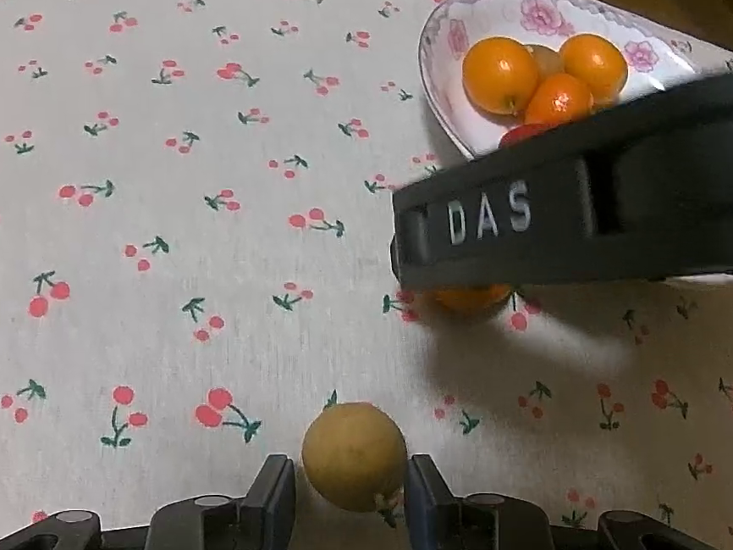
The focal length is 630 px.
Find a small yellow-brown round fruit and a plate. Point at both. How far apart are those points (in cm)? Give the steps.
Small yellow-brown round fruit: at (352, 451), depth ≈ 15.3 cm
Plate: at (439, 42), depth ≈ 24.9 cm
Gap across the image ≈ 15.6 cm
Depth gap = 24.9 − 15.3 = 9.6 cm
Straight-line distance = √(gap across the image² + depth gap²) = √(15.6² + 9.6²) = 18.3 cm
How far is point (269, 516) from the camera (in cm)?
11.3
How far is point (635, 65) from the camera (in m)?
0.297
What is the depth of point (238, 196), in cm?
21.8
